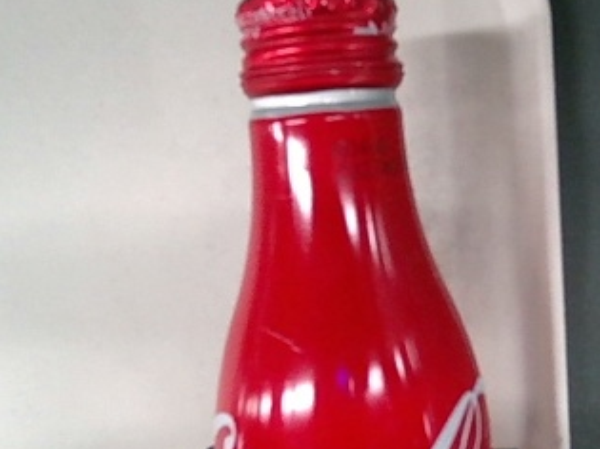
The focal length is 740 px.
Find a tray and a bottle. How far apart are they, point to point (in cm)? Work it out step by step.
Tray: pixel (18, 109), depth ≈ 19.3 cm
Bottle: pixel (351, 423), depth ≈ 11.4 cm
Gap across the image ≈ 11.2 cm
Depth gap = 19.3 - 11.4 = 7.9 cm
Distance = sqrt(gap across the image^2 + depth gap^2) = sqrt(11.2^2 + 7.9^2) = 13.7 cm
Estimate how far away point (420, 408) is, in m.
0.12
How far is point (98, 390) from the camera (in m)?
0.20
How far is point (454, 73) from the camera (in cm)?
17.9
